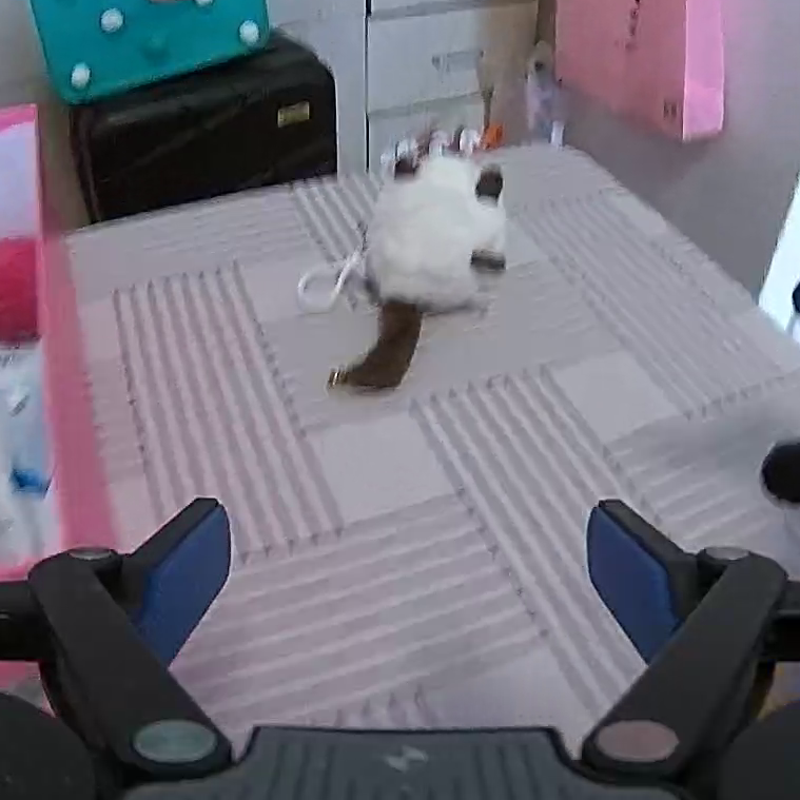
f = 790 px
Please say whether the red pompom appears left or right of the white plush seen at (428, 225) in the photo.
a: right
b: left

b

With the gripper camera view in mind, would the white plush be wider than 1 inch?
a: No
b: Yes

b

